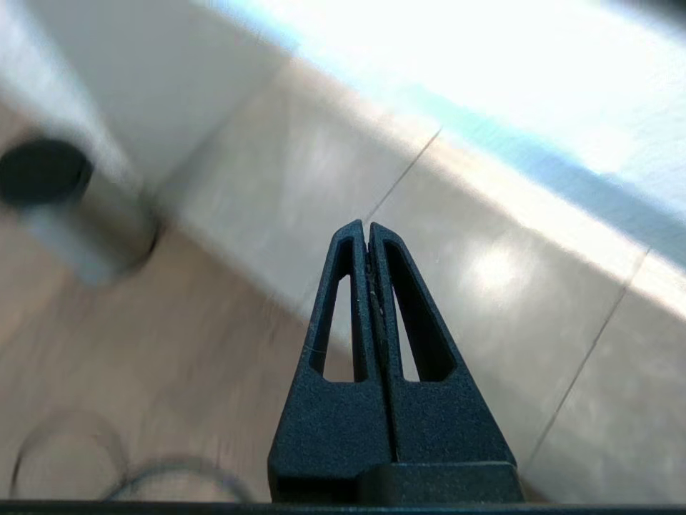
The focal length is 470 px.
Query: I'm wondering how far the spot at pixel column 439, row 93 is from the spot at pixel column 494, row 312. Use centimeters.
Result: Roughly 80 cm in a straight line.
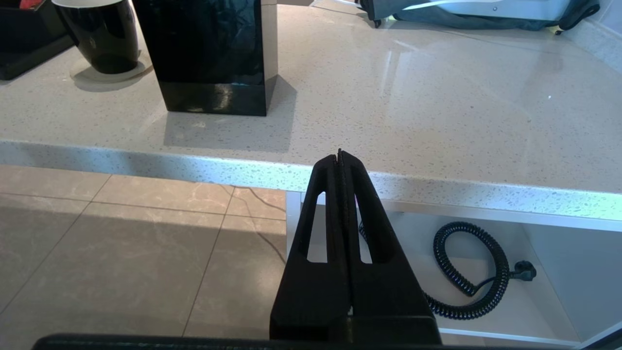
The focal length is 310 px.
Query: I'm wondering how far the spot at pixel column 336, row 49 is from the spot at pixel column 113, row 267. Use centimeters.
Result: Roughly 104 cm in a straight line.
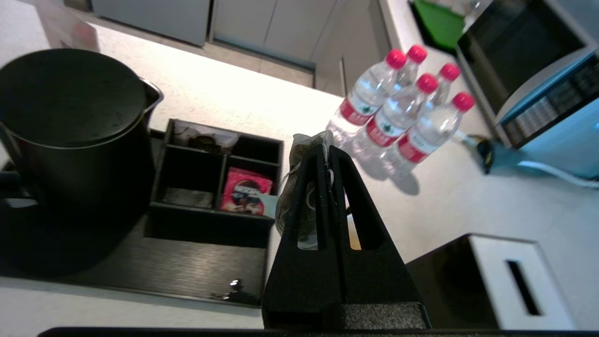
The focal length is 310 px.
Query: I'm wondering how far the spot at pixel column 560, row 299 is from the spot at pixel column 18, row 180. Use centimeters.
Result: Roughly 68 cm in a straight line.
